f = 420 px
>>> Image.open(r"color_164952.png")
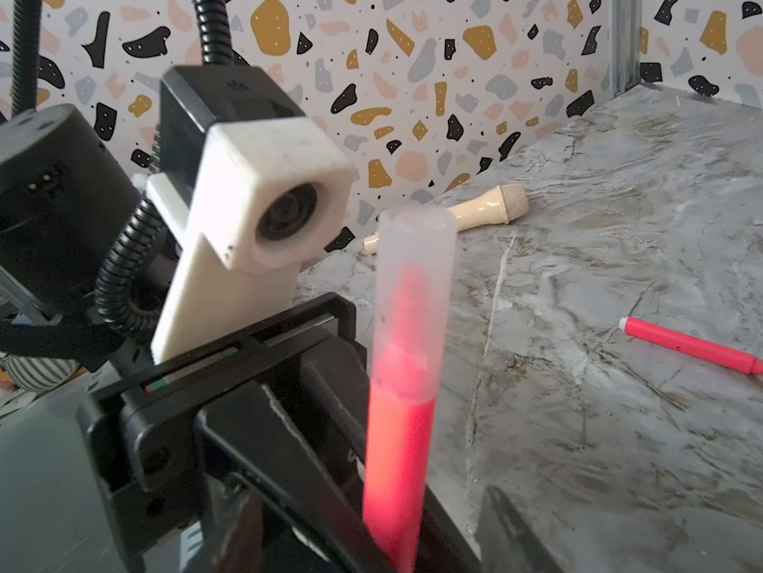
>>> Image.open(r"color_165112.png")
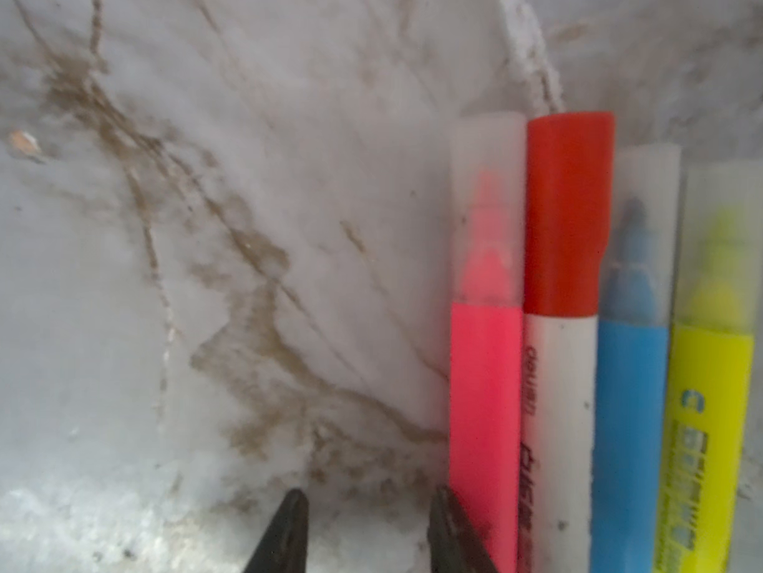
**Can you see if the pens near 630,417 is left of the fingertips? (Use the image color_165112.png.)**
no

